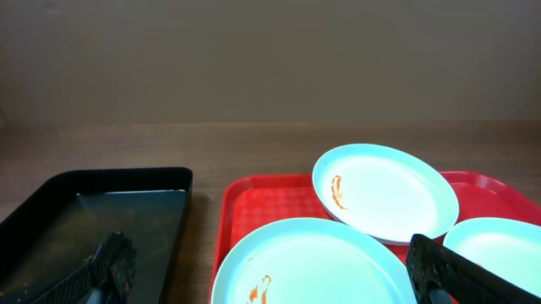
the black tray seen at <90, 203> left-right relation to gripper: left
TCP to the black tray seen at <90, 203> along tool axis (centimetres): 23.0
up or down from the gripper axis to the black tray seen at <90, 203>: down
